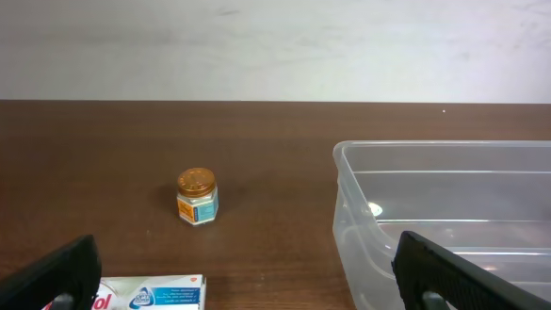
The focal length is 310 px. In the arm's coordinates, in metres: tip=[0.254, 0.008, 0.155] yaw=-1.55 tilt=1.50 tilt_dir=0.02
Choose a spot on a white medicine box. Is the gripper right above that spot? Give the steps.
White medicine box: at (151, 294)
Where the gripper would land: below the image
Offset right in the image ~ -0.072 m
Offset up in the image ~ 0.074 m
Image right, in the arm's axes = (cos(yaw), sin(yaw)) = (cos(-1.55), sin(-1.55)) = (0.021, -1.000)
Image up, in the arm's axes = (-sin(yaw), cos(yaw)) = (1.000, 0.021)
Move = offset right * image right + offset up * image up = -0.072 * (0.021, -1.000) + 0.074 * (1.000, 0.021) = (0.072, 0.074) m
Goal = tip + move = (0.254, 0.008) + (0.072, 0.074) = (0.326, 0.082) m
Length of the move = sqrt(0.072**2 + 0.074**2) = 0.103 m
Lined up (within 0.02 m)? 0.103 >= 0.02, so no
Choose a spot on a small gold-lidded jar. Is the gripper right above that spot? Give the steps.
Small gold-lidded jar: at (198, 195)
Where the gripper would land: below the image
Offset right in the image ~ -0.053 m
Offset up in the image ~ 0.182 m
Image right, in the arm's axes = (cos(yaw), sin(yaw)) = (cos(-1.55), sin(-1.55)) = (0.021, -1.000)
Image up, in the arm's axes = (-sin(yaw), cos(yaw)) = (1.000, 0.021)
Move = offset right * image right + offset up * image up = -0.053 * (0.021, -1.000) + 0.182 * (1.000, 0.021) = (0.181, 0.057) m
Goal = tip + move = (0.254, 0.008) + (0.181, 0.057) = (0.435, 0.065) m
Length of the move = sqrt(0.181**2 + 0.057**2) = 0.190 m
Lined up (within 0.02 m)? 0.190 >= 0.02, so no
